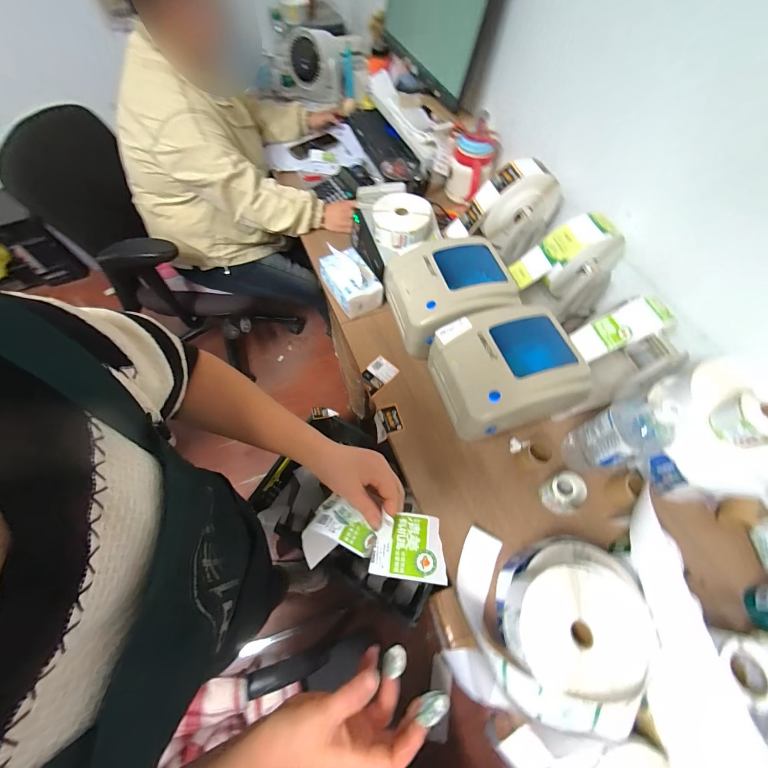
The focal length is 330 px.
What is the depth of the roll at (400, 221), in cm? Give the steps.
Endpoints: (372, 221), (436, 222)
Actual size ≈ 14.9 cm
Size in pixels = √((436 - 372)² + (222 - 221)²) = 64 px
Depth = focal length × actual size / size in pixels = 330 × 14.9 / 64 = 76.8 cm
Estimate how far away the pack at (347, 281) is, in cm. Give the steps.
Endpoints: (327, 244), (377, 308)
Actual size ≈ 19.3 cm
Size in pixels = √((377 - 327)² + (308 - 244)²) = 81 px
Depth = focal length × actual size / size in pixels = 330 × 19.3 / 81 = 78.6 cm
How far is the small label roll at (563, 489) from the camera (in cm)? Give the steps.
Endpoints: (538, 492), (587, 492)
Actual size ≈ 8.6 cm
Size in pixels = 587 - 538 = 49 px
Depth = focal length × actual size / size in pixels = 330 × 8.6 / 49 = 57.9 cm
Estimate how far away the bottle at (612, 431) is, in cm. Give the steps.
Endpoints: (563, 443), (674, 433)
Actual size ≈ 19.0 cm
Size in pixels = √((674 - 563)² + (443 - 433)²) = 111 px
Depth = focal length × actual size / size in pixels = 330 × 19.0 / 111 = 56.5 cm
